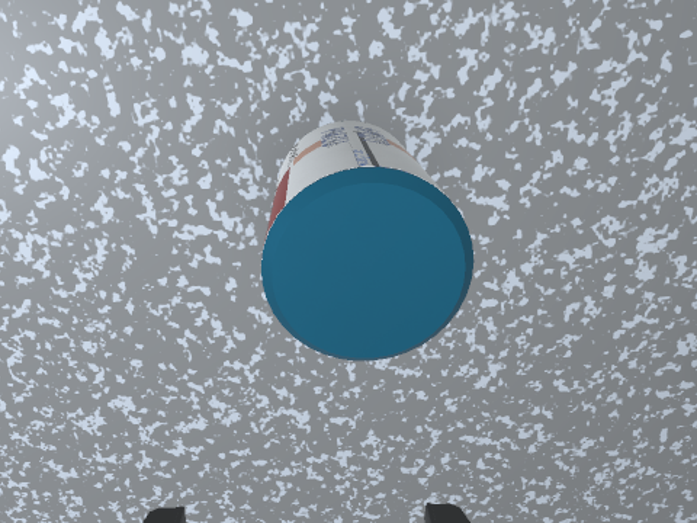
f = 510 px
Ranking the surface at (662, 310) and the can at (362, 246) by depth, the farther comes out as the surface at (662, 310).
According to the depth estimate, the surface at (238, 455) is 345 millimetres from the camera.
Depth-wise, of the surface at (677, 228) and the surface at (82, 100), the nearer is the surface at (82, 100).
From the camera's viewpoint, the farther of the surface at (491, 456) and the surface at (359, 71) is the surface at (491, 456).
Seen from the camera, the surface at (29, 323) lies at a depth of 295 millimetres.
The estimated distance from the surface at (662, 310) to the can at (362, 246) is 238 millimetres.
